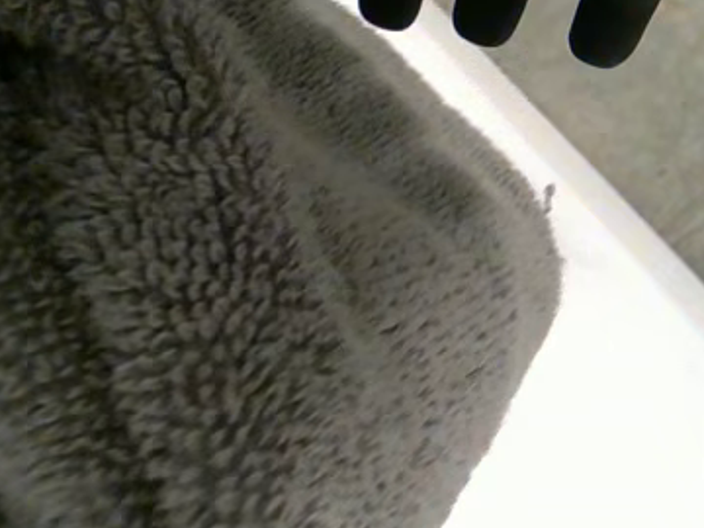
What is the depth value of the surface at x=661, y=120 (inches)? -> 27.4 inches
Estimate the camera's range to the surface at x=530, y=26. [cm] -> 76.9 centimetres
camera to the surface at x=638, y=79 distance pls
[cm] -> 70.8 centimetres
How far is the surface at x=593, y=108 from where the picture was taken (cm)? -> 73.0 centimetres
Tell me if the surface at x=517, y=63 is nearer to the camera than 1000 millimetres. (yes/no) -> yes
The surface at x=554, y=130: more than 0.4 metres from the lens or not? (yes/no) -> yes
